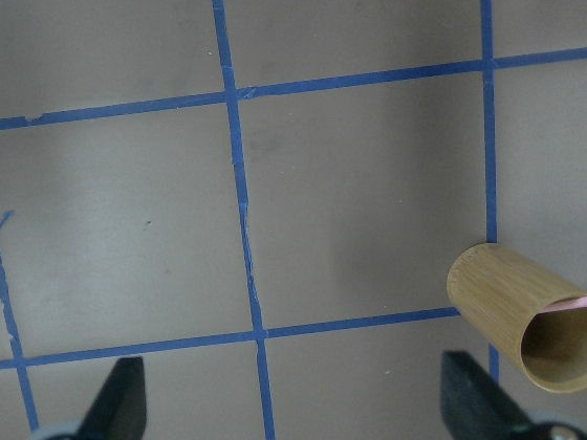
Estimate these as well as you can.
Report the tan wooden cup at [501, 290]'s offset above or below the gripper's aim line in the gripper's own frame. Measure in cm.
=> down 5.2
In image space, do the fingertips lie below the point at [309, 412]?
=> no
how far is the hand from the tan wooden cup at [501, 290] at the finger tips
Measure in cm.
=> 30.7
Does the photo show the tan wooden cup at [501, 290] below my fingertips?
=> no
